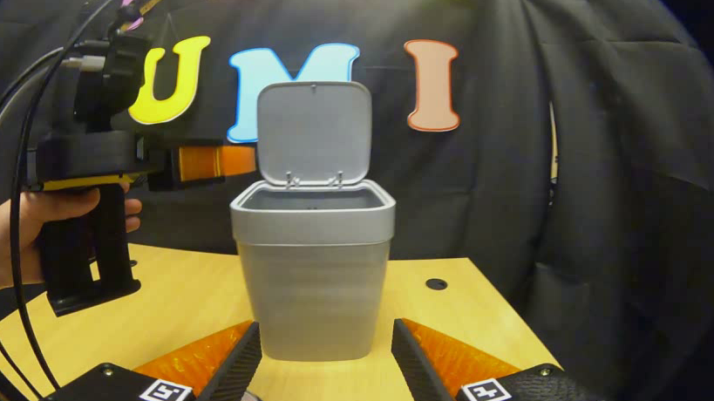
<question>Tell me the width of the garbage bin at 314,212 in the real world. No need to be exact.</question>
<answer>19 centimeters</answer>
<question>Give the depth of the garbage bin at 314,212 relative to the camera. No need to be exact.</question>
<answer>30 centimeters</answer>
